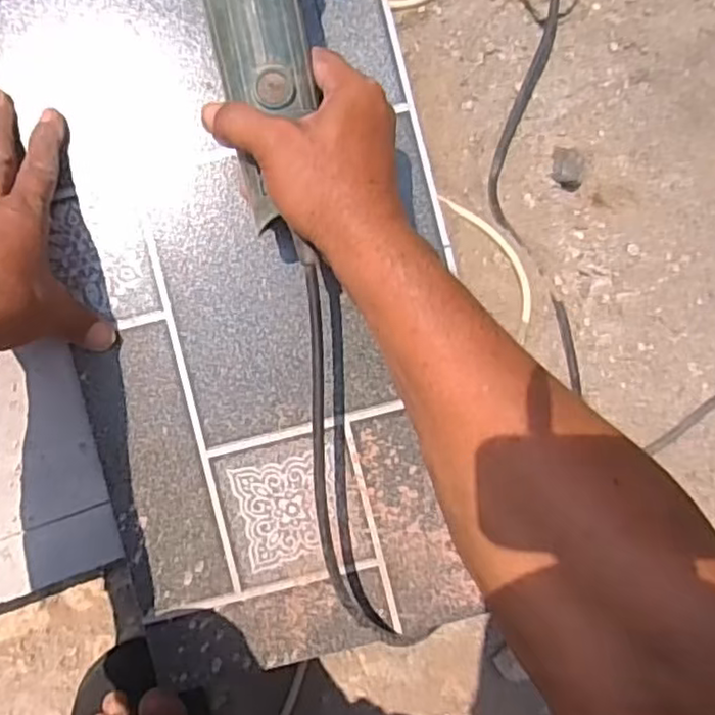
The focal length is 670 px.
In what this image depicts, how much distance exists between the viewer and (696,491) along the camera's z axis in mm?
602

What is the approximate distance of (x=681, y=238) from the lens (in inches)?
23.10

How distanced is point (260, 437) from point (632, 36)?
1.495 feet

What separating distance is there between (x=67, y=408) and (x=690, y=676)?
388 mm

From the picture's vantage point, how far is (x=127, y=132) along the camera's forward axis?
450mm

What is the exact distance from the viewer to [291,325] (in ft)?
1.528

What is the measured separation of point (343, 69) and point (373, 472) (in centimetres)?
26.6

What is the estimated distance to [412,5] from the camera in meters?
0.562

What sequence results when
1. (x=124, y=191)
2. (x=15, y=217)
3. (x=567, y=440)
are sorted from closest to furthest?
(x=567, y=440), (x=15, y=217), (x=124, y=191)

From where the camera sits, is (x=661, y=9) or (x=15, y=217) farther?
(x=661, y=9)

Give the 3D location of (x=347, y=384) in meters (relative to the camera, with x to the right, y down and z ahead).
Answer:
(-0.009, 0.017, 0.473)

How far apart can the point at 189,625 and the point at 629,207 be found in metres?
0.482

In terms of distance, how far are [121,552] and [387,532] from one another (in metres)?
0.186

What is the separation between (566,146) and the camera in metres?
0.577

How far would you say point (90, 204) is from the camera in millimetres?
447

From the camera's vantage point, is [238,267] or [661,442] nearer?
[238,267]

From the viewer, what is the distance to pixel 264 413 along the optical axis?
1.543 feet

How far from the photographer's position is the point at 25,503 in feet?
1.536

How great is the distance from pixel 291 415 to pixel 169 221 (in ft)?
0.525

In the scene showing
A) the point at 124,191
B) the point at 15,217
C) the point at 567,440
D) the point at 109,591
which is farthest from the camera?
the point at 109,591

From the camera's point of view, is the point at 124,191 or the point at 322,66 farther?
the point at 124,191

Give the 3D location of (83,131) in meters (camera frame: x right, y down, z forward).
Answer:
(-0.194, -0.160, 0.447)

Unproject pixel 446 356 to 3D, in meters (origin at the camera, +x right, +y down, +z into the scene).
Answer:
(0.041, -0.002, 0.328)
